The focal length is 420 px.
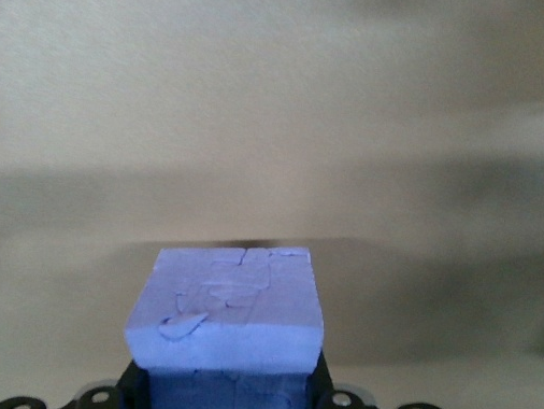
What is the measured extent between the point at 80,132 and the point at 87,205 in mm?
36

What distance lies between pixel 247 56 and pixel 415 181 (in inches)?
3.94

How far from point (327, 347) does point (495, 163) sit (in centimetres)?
12.8

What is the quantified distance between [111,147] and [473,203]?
0.18 m

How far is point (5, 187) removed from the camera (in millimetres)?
203

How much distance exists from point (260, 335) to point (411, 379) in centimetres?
15.4

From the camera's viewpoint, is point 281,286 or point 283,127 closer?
point 281,286

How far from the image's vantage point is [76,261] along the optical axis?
0.21 m

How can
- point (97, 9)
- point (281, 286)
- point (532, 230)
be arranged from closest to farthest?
1. point (281, 286)
2. point (97, 9)
3. point (532, 230)

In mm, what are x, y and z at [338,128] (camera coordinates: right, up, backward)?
(31, 36, -200)

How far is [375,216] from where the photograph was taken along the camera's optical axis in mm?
212

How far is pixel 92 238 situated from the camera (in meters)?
0.21

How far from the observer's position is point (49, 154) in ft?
0.66

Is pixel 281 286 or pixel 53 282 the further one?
pixel 53 282

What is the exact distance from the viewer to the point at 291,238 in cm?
21.3

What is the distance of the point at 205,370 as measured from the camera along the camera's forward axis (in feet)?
0.41

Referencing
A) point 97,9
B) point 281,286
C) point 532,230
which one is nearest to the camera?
point 281,286

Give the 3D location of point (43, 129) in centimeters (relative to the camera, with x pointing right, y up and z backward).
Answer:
(-11.0, 3.6, -19.7)

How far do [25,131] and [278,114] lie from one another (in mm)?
122

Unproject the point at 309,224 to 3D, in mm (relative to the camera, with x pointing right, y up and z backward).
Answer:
(19, -10, -212)

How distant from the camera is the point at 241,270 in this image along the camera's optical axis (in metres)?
0.15

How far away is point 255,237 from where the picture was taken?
21.3cm

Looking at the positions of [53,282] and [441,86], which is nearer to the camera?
[441,86]
